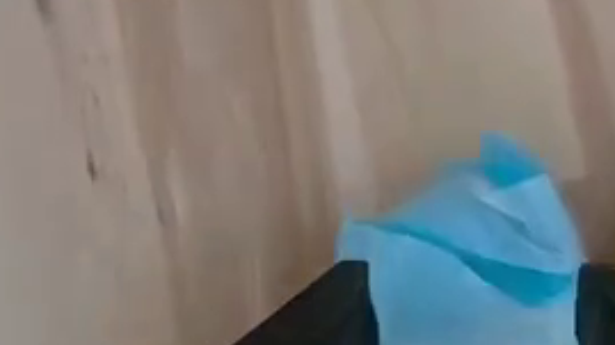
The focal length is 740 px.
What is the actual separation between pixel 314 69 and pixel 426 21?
2.4 cm

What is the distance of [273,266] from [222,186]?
0.060ft

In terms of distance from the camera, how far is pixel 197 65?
150mm

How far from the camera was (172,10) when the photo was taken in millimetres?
152

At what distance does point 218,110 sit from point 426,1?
4.7 cm

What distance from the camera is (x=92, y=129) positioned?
15.1 cm

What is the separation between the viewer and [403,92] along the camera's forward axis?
0.146 m

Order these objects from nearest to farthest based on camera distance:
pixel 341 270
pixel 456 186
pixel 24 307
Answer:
pixel 341 270 < pixel 456 186 < pixel 24 307

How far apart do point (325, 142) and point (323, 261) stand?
0.076ft

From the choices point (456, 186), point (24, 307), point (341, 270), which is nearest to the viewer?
point (341, 270)

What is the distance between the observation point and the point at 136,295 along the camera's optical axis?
148mm

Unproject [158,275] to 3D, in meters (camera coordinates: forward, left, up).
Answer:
(0.148, 0.028, -0.020)

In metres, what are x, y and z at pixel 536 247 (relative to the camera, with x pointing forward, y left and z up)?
(0.119, -0.038, -0.012)

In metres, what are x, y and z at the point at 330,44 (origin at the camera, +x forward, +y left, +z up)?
(0.148, -0.005, 0.025)

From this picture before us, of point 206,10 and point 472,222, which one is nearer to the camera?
point 472,222

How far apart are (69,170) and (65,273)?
0.065ft

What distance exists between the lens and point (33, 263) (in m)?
0.150

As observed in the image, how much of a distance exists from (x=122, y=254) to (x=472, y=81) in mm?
76

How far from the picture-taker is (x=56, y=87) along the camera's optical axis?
0.153m

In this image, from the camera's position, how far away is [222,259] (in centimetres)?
14.7

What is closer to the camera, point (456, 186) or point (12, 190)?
point (456, 186)

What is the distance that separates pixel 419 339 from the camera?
119 mm
